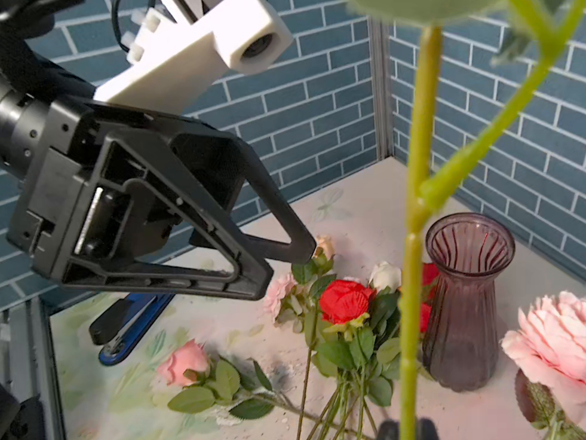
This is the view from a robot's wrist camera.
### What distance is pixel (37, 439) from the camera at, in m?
0.601 m.

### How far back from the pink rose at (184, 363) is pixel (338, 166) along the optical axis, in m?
0.389 m.

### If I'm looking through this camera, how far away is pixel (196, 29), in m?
0.195 m.

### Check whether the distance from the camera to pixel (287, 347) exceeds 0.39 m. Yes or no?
Yes.

